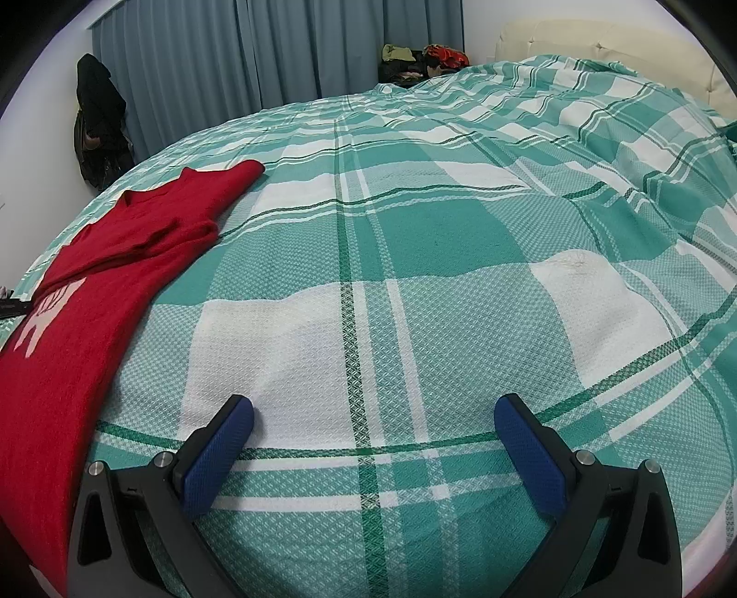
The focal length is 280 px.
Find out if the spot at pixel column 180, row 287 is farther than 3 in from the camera Yes
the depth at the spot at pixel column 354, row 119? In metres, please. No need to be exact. About 0.48 m
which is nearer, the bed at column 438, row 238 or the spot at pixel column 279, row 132 The bed at column 438, row 238
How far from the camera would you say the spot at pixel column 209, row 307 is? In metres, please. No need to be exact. About 0.13 m
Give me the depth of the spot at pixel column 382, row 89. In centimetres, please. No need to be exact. About 110 cm
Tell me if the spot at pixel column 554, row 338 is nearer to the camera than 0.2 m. Yes
